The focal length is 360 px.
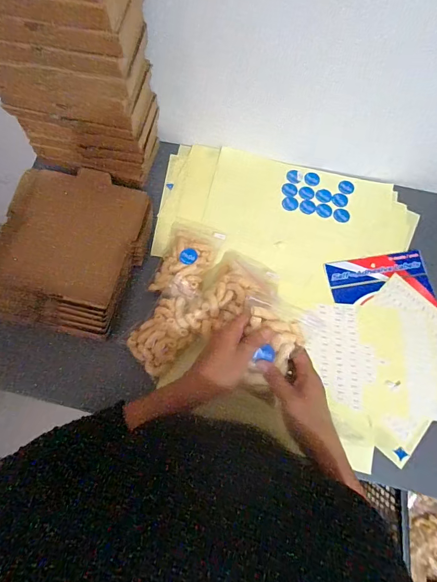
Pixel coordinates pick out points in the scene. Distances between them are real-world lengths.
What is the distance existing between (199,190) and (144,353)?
0.30 m

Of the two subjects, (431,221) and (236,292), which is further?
(431,221)

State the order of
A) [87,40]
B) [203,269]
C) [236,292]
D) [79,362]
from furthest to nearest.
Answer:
[79,362]
[203,269]
[236,292]
[87,40]

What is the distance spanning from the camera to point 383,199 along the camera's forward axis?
655 millimetres

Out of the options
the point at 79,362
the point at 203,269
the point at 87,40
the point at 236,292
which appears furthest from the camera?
the point at 79,362

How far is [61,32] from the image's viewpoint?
0.36 metres

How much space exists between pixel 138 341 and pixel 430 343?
1.489ft

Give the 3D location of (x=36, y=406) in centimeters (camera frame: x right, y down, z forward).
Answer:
(-60.1, 37.5, 119.8)

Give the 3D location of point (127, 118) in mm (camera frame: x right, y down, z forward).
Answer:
(-127, -243, 483)

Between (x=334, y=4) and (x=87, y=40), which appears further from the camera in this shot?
(x=334, y=4)

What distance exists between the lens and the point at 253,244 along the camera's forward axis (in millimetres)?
625

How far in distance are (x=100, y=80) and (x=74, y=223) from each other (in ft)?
0.94

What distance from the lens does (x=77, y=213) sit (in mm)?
646

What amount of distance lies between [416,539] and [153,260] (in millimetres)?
781

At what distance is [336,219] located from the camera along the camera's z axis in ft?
2.11

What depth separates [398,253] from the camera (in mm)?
634

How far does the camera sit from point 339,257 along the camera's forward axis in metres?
0.62

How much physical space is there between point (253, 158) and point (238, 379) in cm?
41.0

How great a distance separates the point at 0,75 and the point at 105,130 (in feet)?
0.50

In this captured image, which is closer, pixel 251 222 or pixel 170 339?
pixel 170 339

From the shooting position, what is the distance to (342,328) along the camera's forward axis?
0.59m

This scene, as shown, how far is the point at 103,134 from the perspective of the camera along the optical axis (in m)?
0.55

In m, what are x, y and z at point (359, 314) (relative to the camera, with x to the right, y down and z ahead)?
(0.223, 0.034, 0.597)
